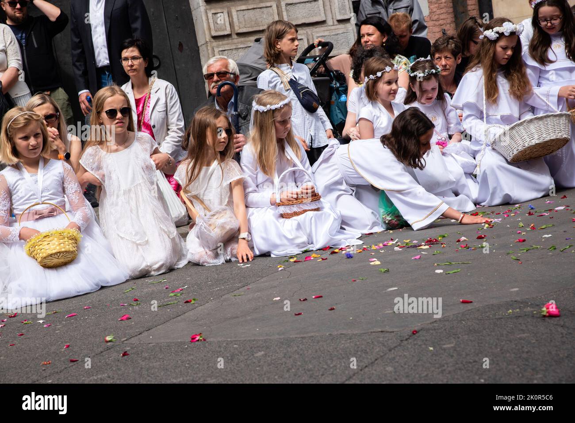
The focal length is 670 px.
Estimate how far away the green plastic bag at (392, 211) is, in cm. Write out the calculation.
Opposite edges: (380, 190), (407, 227)
Actual span ≈ 44.2 cm
Apparent span = sqrt((407 - 380)^2 + (227 - 190)^2) = 46 px
Distance from the camera = focal length * actual span / apparent span = 670 * 44.2 / 46 = 643.8 cm
